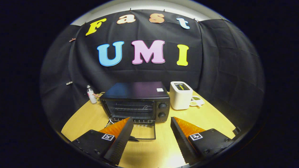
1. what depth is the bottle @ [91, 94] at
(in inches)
21
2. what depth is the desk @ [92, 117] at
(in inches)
15
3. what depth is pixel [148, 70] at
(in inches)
33
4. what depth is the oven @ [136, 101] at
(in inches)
12
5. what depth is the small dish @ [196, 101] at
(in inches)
21
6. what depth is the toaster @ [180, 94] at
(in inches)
17
